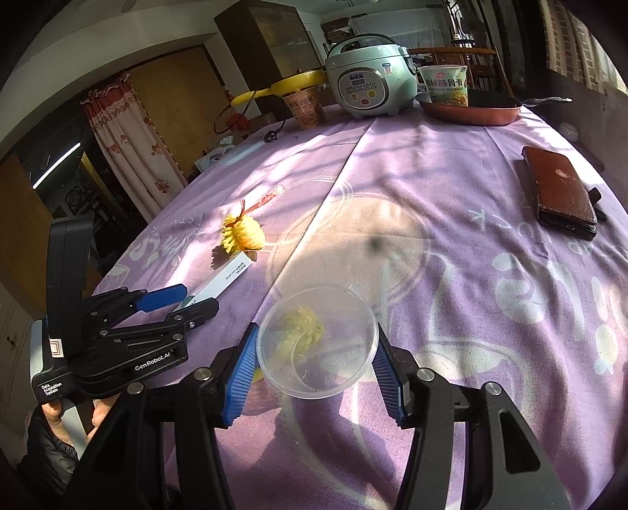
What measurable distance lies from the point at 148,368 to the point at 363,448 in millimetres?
132

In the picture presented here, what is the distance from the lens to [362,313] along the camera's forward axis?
0.365ft

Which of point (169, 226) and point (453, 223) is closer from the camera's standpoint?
point (453, 223)

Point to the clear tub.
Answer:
(318,341)

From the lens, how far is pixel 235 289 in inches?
9.07

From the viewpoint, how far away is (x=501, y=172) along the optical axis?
0.212 metres

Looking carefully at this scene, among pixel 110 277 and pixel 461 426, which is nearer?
pixel 461 426

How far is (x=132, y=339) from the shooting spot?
0.393 feet

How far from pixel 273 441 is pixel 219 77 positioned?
9.845 feet

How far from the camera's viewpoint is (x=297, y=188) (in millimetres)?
336

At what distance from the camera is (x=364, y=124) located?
1.554ft

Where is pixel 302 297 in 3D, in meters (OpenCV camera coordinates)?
(-0.006, 0.015, 0.123)

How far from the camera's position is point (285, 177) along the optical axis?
375mm

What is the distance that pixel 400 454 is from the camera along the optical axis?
0.304 feet

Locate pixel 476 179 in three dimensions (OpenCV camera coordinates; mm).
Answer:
(185, -101, 219)

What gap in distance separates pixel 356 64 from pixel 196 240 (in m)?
0.478

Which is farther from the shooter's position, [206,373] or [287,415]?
[287,415]

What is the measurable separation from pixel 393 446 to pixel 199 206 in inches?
19.14
